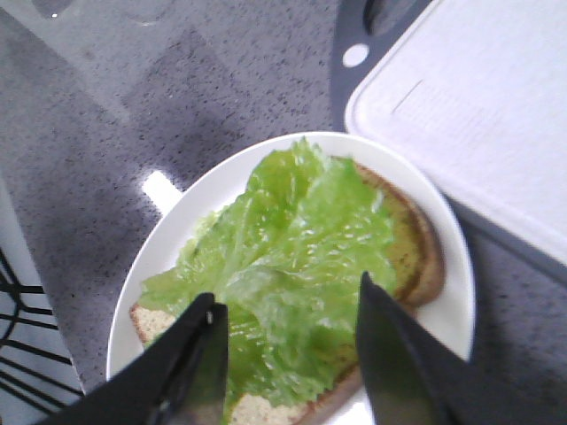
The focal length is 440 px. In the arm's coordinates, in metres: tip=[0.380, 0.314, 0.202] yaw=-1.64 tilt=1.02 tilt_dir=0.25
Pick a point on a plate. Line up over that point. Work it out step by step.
Plate: pixel (447, 318)
Going straight down, the gripper lands at: (384, 379)
Gap right in the picture ≈ 0.030 m
Gap up in the picture ≈ 0.018 m
Picture right, in the arm's axes = (cos(yaw), sin(yaw)) = (cos(-1.64), sin(-1.64)) = (-0.069, -0.998)
Picture up, in the arm's axes = (-sin(yaw), cos(yaw)) = (0.998, -0.069)
Move = gap right * picture right + gap up * picture up = 0.030 * (-0.069, -0.998) + 0.018 * (0.998, -0.069) = (0.016, -0.031) m
Target = tip + move = (0.380, 0.314) + (0.016, -0.031) = (0.396, 0.283) m
Distance to move = sqrt(0.016^2 + (-0.031)^2) = 0.035 m
Lined up before moving (within 0.02 m)? 0.035 >= 0.02, so no
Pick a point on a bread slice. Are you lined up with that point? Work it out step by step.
Bread slice: pixel (416, 257)
Going straight down, the gripper lands at: (384, 379)
Gap right in the picture ≈ 0.026 m
Gap up in the picture ≈ 0.038 m
Picture right, in the arm's axes = (cos(yaw), sin(yaw)) = (cos(-1.64), sin(-1.64)) = (-0.069, -0.998)
Picture up, in the arm's axes = (-sin(yaw), cos(yaw)) = (0.998, -0.069)
Move = gap right * picture right + gap up * picture up = 0.026 * (-0.069, -0.998) + 0.038 * (0.998, -0.069) = (0.036, -0.029) m
Target = tip + move = (0.380, 0.314) + (0.036, -0.029) = (0.416, 0.285) m
Distance to move = sqrt(0.036^2 + (-0.029)^2) = 0.046 m
Lined up (within 0.02 m)? 0.046 >= 0.02, so no
